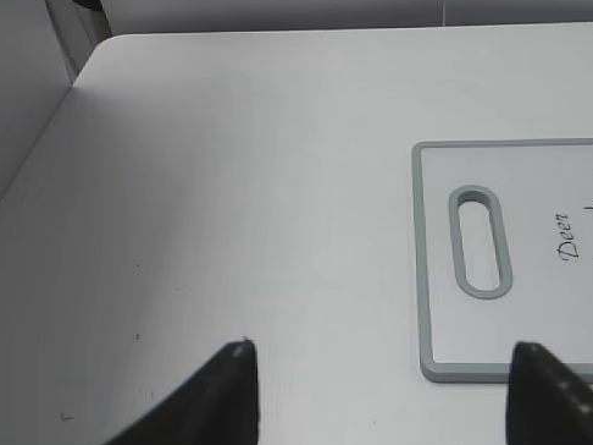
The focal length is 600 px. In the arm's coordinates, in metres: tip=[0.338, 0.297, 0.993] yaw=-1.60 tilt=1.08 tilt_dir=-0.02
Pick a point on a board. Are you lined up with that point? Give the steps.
Board: at (549, 313)
Spot straight below the gripper: below the image
Gap right in the image ~ 0.115 m
Gap up in the image ~ 0.170 m
Image right, in the arm's axes = (cos(yaw), sin(yaw)) = (cos(-1.60), sin(-1.60)) = (-0.029, -1.000)
Image up, in the arm's axes = (-sin(yaw), cos(yaw)) = (1.000, -0.029)
Move = gap right * image right + gap up * image up = 0.115 * (-0.029, -1.000) + 0.170 * (1.000, -0.029) = (0.167, -0.120) m
New position = tip + move = (0.338, 0.297) + (0.167, -0.120) = (0.505, 0.177) m
Distance to move = sqrt(0.167**2 + (-0.120)**2) = 0.206 m
Lined up (within 0.02 m)? 0.206 >= 0.02, so no
